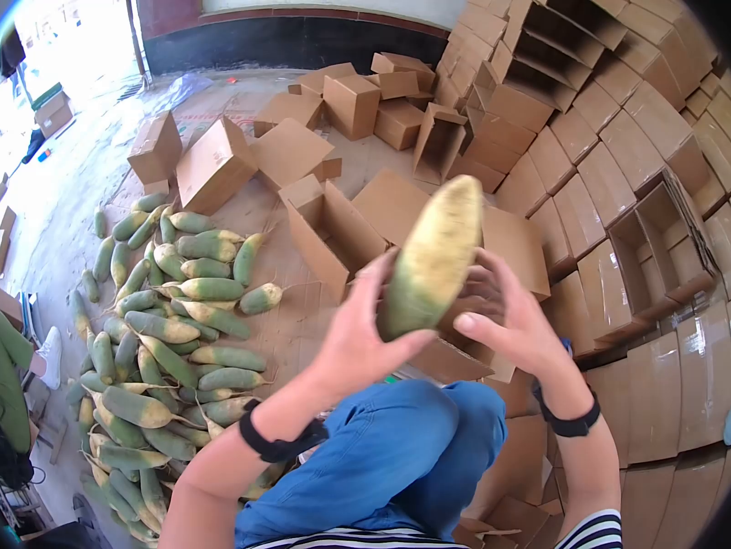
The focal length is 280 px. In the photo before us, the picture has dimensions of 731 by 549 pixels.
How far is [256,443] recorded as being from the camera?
22.0 centimetres

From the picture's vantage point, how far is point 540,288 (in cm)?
69.4

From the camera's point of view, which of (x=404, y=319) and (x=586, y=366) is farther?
(x=586, y=366)

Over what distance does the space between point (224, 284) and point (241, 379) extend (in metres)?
0.262

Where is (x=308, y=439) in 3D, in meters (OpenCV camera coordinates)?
(-0.061, 0.182, 0.268)

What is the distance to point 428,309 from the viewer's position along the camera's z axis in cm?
24.5

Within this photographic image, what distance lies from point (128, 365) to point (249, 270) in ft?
1.524

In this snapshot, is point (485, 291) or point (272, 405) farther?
point (485, 291)

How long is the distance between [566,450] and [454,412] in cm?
16.1

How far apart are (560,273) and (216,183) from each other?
1.154m

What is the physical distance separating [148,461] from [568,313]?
1254 mm

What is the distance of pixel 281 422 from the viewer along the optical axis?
22.8cm

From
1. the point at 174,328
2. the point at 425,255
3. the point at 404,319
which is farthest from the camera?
the point at 174,328

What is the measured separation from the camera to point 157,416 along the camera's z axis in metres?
0.456

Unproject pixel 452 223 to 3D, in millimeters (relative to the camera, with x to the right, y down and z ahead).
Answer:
(69, -40, 214)

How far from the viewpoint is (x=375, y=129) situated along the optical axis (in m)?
1.201

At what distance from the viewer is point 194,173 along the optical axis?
29.98 inches

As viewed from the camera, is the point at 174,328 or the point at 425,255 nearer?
the point at 425,255

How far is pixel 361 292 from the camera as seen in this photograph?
246 millimetres

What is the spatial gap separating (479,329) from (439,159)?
3.830 ft

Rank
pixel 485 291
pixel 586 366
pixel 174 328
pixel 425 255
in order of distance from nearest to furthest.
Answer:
1. pixel 425 255
2. pixel 485 291
3. pixel 174 328
4. pixel 586 366

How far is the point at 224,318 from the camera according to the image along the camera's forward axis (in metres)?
0.666

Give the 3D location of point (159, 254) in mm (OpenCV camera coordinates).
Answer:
(-630, -64, 692)
